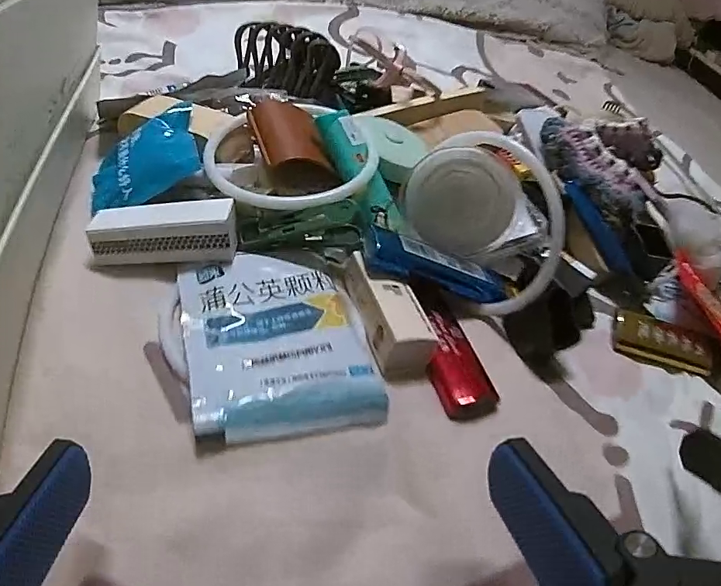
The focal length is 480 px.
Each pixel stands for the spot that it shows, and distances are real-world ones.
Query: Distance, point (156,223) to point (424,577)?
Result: 16.2 cm
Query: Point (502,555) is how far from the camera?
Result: 13.2 cm
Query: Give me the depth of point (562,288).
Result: 21.2 cm
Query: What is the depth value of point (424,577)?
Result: 12.4 cm
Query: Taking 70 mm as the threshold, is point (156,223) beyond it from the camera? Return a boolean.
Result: true
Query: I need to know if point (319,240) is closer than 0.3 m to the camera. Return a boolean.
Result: true
